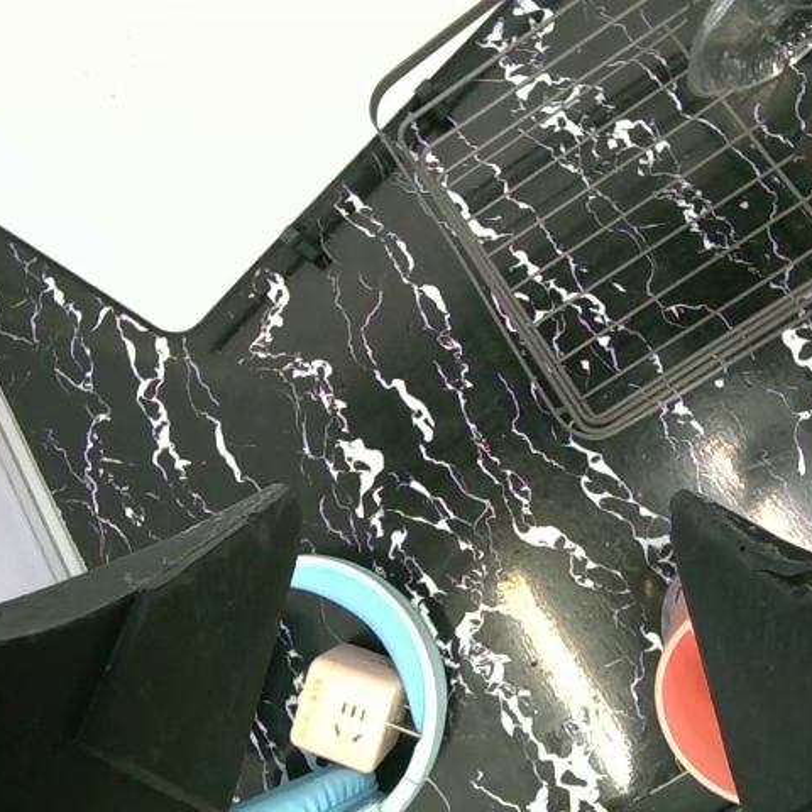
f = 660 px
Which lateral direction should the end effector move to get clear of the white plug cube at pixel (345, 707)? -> right
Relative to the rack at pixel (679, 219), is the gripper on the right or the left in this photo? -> left
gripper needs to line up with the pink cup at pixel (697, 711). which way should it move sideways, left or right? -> right
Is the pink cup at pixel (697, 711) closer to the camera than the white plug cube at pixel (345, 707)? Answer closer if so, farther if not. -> closer
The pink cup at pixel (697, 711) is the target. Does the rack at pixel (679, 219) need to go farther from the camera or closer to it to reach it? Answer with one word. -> closer
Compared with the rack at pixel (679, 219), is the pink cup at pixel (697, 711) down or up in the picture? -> down
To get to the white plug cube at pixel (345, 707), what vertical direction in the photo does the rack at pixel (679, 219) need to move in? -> down
